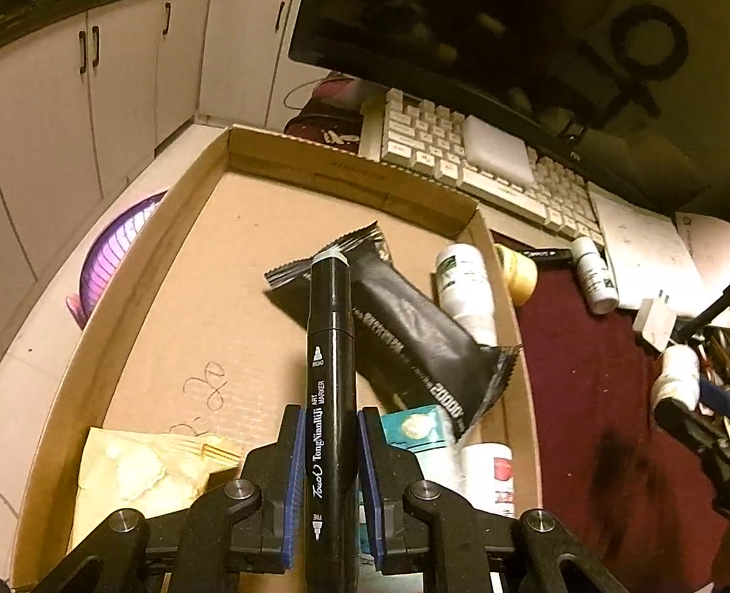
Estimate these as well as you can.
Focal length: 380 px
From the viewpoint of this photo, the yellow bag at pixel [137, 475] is 10.6 centimeters away.
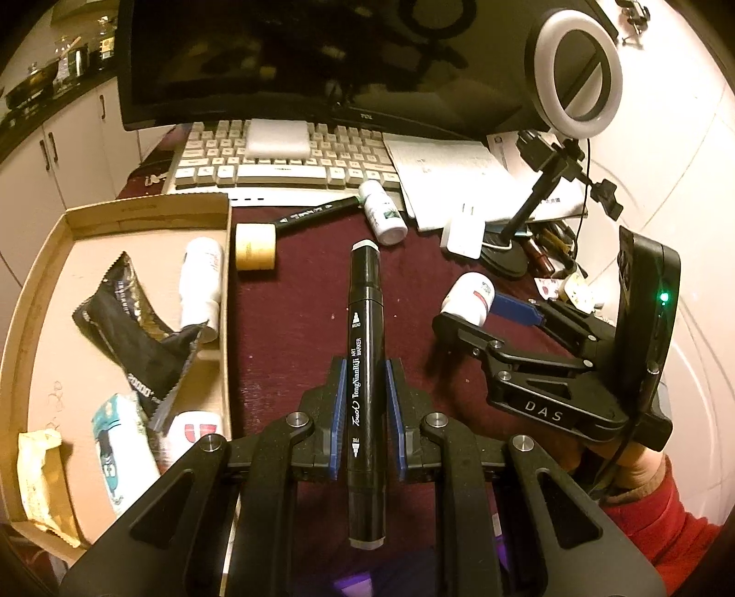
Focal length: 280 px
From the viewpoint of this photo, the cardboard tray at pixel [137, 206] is 19.9 centimeters away.
